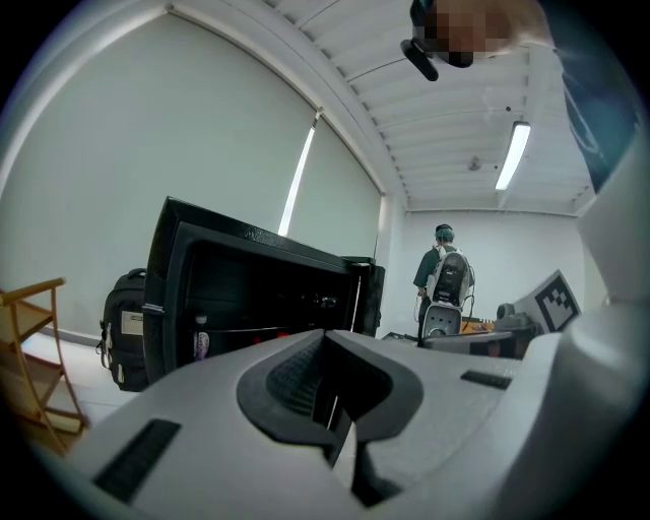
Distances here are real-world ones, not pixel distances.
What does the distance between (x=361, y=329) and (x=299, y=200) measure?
105.5cm

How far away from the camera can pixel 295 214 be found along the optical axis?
44.19 inches

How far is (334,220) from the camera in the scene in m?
1.52

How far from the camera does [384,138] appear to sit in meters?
1.71

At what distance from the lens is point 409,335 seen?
104.98 inches

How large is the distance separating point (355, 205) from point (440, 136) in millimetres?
1490

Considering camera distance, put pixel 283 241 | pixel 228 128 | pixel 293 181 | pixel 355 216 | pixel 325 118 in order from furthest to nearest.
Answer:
pixel 355 216 → pixel 325 118 → pixel 293 181 → pixel 228 128 → pixel 283 241

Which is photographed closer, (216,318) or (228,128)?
(216,318)

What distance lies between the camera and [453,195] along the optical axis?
7.863 ft

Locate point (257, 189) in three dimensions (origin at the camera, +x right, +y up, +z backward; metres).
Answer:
(-0.420, 0.431, -0.875)

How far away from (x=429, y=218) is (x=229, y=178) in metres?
3.57

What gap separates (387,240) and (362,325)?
230.6cm

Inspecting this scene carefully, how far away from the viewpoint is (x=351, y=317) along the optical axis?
13.66 inches

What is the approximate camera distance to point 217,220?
15.0 cm

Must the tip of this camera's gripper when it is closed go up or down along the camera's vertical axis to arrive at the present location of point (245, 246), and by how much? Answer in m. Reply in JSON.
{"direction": "up", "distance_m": 0.067}

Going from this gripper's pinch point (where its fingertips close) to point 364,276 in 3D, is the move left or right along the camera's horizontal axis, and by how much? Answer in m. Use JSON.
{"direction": "right", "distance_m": 0.085}

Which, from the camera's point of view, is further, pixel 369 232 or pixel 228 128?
pixel 369 232

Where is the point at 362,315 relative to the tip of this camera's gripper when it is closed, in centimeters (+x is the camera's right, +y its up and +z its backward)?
(7.9, -8.0, -22.3)

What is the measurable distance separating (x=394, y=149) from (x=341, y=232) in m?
1.56

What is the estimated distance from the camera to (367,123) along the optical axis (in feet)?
4.68

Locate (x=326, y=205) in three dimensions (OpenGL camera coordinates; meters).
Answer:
(0.022, 0.491, -1.401)

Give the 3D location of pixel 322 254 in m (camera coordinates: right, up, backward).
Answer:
(-0.003, 0.006, -0.279)

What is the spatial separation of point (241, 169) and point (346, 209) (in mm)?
1177

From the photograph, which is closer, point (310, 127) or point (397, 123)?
point (310, 127)

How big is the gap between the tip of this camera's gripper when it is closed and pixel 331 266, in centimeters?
19.3

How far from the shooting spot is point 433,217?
2.83 meters

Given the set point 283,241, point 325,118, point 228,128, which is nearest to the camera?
point 283,241
